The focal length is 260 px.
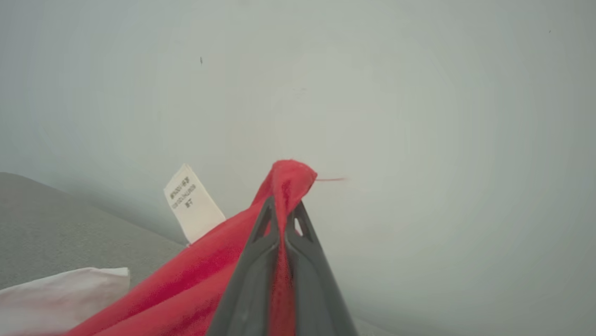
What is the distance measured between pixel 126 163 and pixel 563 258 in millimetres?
736

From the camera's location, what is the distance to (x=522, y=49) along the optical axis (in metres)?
0.275

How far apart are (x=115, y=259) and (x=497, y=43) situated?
51.6 cm

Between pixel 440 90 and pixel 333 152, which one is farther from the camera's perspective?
pixel 333 152

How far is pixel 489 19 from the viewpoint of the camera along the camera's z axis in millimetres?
278

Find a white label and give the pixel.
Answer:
(190, 202)

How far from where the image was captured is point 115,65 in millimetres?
447

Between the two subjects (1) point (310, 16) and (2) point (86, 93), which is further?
(2) point (86, 93)

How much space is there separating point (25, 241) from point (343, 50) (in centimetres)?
48.6

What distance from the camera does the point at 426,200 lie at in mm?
353

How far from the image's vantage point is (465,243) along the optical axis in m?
0.351

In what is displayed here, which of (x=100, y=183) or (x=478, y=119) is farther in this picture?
(x=100, y=183)

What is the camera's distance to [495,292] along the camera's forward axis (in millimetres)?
358

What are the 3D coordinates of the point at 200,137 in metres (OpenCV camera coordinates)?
(-0.164, -0.052, 0.439)

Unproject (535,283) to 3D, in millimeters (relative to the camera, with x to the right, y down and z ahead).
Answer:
(333, 160, 336)

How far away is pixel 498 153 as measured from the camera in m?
0.309

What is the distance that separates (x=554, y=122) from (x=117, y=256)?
1.806 feet

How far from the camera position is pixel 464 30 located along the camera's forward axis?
288mm
